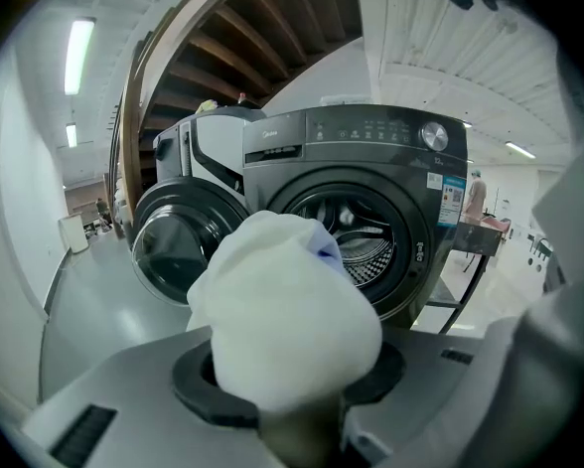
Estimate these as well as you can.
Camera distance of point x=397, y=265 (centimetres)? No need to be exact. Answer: Close to 34 centimetres.
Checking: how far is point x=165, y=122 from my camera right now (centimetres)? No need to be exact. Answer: 99 centimetres from the camera.
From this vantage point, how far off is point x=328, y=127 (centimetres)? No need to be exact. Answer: 30 centimetres.
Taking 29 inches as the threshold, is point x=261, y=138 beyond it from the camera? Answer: no
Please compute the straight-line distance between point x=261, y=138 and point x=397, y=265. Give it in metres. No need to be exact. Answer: Looks like 0.50 metres.
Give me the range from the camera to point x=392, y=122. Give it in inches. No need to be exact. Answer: Roughly 9 inches.
